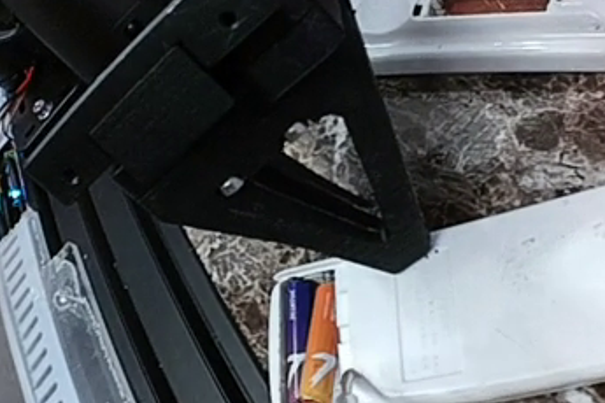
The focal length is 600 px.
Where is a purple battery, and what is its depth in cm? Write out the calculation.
Location: (297, 291)
Opposite edges: (285, 383), (301, 281)
Size in pixels = √((301 - 285)² + (383 - 281)²) = 103 px
True size ≈ 3.4 cm
Depth = focal length × true size / size in pixels = 600 × 3.4 / 103 = 19.8 cm
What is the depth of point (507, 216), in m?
0.170
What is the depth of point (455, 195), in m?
0.202
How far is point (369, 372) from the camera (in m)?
0.172
